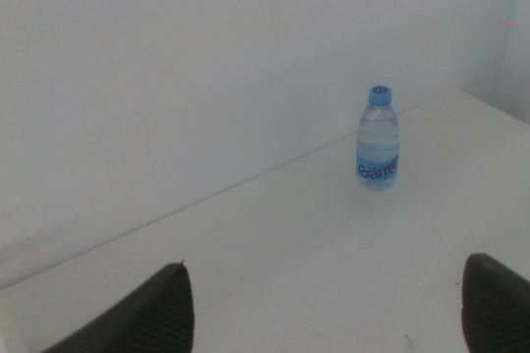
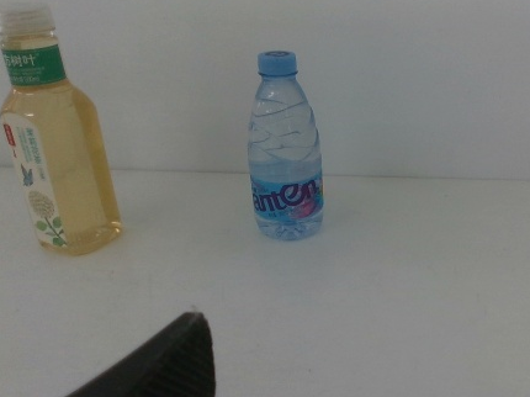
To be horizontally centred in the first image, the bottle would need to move left.
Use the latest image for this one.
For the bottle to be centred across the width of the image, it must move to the right.
